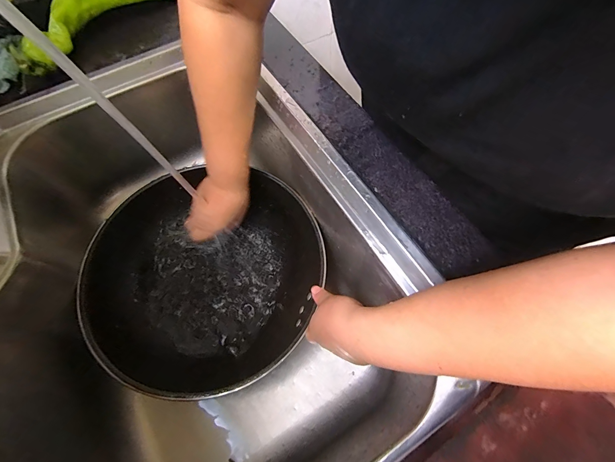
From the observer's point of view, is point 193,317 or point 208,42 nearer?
point 208,42

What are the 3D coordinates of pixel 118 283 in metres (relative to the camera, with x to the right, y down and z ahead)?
(-0.272, 0.076, 0.443)

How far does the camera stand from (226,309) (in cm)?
45.7

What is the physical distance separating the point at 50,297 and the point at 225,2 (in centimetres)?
37.3

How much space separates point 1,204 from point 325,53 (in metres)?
0.763

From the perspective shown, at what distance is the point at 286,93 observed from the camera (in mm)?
388

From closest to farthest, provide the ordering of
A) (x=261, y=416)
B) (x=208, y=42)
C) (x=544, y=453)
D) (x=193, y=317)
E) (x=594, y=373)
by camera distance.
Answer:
(x=594, y=373) < (x=544, y=453) < (x=208, y=42) < (x=261, y=416) < (x=193, y=317)

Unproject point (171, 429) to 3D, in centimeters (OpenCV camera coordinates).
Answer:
(-17.4, 25.2, 39.1)

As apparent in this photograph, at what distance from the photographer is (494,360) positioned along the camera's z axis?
0.661 ft

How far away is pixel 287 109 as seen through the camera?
380 millimetres

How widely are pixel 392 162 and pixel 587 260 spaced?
20.0cm

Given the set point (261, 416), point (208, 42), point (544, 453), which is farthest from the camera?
point (261, 416)

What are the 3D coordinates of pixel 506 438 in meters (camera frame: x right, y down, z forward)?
(0.133, 0.138, 0.205)

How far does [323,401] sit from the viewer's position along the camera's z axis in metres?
0.401

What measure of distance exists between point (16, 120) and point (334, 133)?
0.407 meters

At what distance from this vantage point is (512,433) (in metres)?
0.206

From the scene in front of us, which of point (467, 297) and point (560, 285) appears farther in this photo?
point (467, 297)

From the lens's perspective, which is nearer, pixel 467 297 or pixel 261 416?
pixel 467 297

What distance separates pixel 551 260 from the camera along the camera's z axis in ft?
0.668

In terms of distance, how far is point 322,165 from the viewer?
0.353 metres

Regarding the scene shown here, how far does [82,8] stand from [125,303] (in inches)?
16.54

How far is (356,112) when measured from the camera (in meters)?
0.378

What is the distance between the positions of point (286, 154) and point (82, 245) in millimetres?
351
